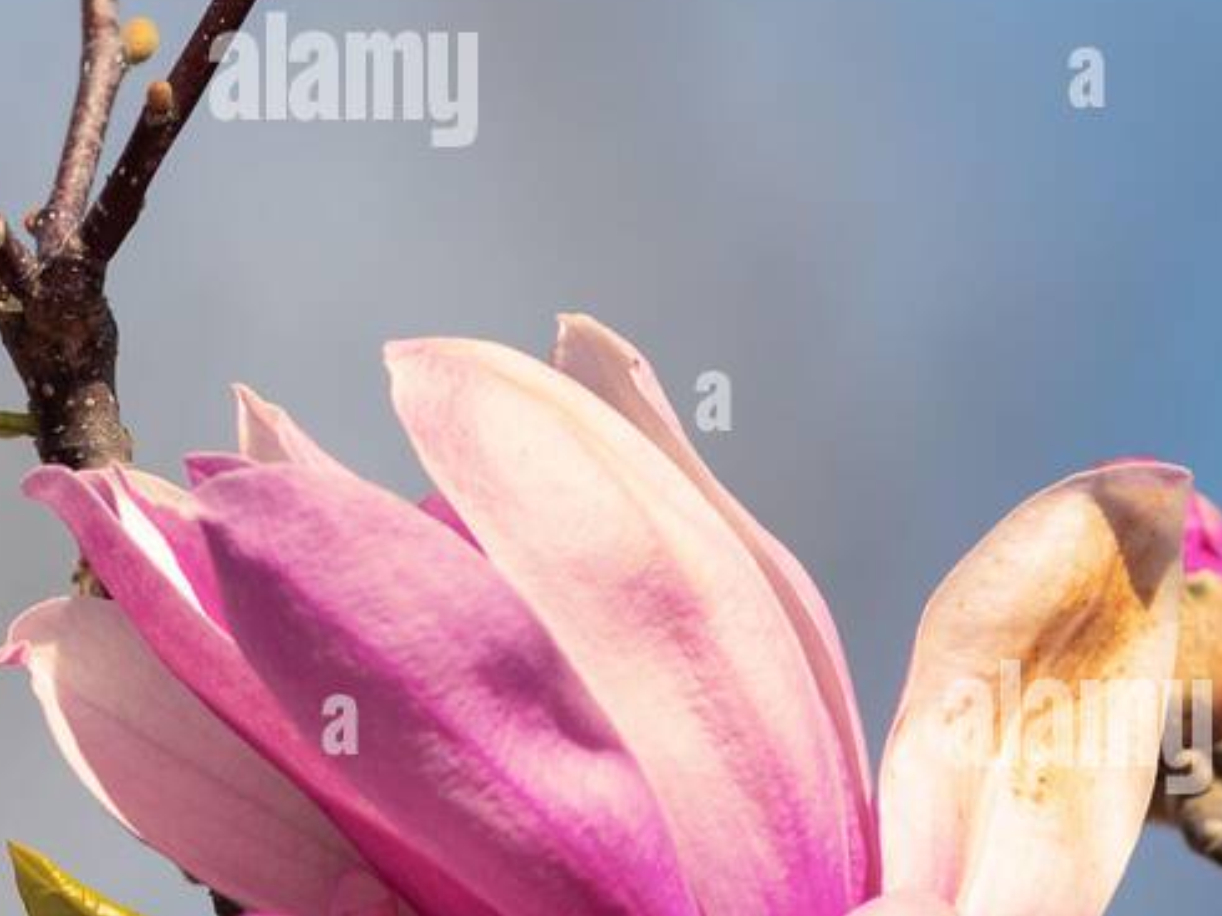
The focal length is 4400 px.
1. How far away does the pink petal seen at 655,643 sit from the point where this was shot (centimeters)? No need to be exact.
44 cm
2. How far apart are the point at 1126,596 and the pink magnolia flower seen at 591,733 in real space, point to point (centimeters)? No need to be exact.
8 cm
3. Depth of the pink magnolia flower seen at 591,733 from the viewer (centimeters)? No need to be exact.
43 cm
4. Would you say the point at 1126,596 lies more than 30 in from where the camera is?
no
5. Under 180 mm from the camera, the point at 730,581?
no
